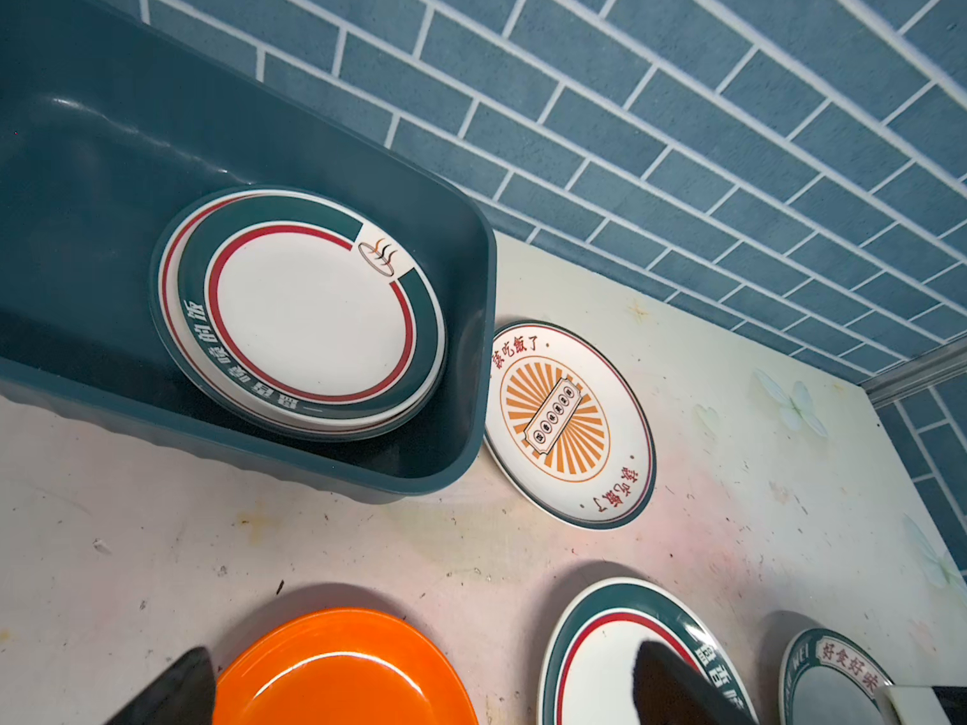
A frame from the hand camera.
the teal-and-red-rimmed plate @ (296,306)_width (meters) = 0.19
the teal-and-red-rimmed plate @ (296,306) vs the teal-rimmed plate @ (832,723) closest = teal-and-red-rimmed plate
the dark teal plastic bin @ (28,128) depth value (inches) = 12
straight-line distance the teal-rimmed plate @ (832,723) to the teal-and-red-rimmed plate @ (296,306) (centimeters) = 52
